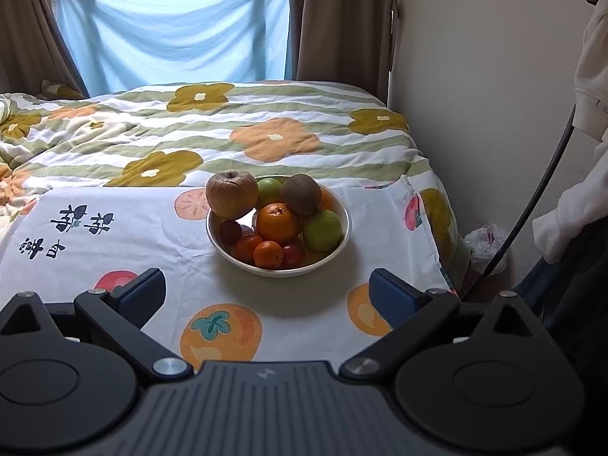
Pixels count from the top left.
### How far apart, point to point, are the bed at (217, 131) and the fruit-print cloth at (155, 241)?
Approx. 685 millimetres.

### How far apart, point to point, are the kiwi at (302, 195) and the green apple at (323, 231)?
Approx. 53 millimetres.

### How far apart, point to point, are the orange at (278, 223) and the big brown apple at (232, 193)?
Approx. 69 millimetres.

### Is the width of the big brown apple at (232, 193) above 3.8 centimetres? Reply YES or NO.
YES.

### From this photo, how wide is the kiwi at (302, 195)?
Approx. 59 millimetres.

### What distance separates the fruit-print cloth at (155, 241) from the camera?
Approx. 455 millimetres.

